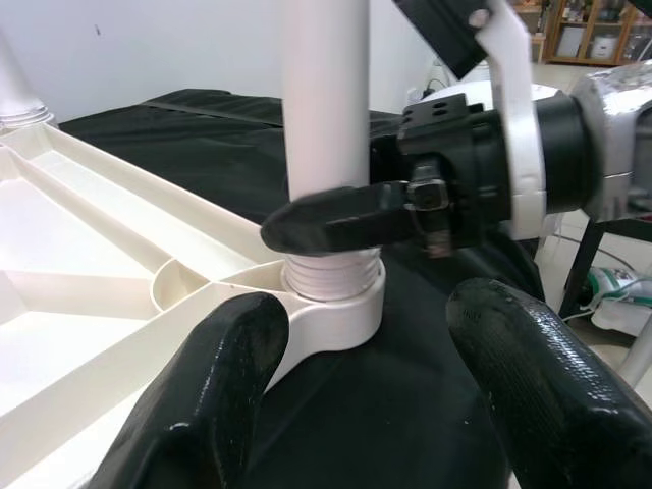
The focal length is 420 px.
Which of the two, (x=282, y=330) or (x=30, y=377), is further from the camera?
(x=30, y=377)

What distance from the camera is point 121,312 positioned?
22.4cm

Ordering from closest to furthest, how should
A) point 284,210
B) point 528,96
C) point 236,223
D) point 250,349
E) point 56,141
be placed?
point 250,349 < point 528,96 < point 284,210 < point 236,223 < point 56,141

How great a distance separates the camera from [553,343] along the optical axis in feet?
0.221

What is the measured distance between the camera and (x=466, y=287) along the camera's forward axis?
0.320 ft

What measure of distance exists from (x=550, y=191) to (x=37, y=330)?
258 mm

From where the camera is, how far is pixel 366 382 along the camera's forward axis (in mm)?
196

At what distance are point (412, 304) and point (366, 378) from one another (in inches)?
2.31

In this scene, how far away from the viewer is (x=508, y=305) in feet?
0.264

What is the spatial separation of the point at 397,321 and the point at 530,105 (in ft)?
0.423

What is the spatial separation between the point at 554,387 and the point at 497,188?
10.2 centimetres

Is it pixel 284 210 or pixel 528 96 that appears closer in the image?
pixel 528 96

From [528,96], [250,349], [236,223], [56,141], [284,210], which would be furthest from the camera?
[56,141]

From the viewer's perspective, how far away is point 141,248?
267mm

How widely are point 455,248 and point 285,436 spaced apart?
0.351 ft

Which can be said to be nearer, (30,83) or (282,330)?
(282,330)

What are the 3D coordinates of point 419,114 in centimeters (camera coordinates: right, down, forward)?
(3.5, -5.7, 17.5)

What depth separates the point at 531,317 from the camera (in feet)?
0.244

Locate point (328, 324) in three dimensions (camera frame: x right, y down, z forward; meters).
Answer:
(-0.004, 0.038, 0.204)

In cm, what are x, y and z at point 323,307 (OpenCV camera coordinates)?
(-0.6, 2.9, 20.0)

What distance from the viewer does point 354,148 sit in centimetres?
17.2

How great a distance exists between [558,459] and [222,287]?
0.577 ft

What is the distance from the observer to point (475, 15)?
129 millimetres
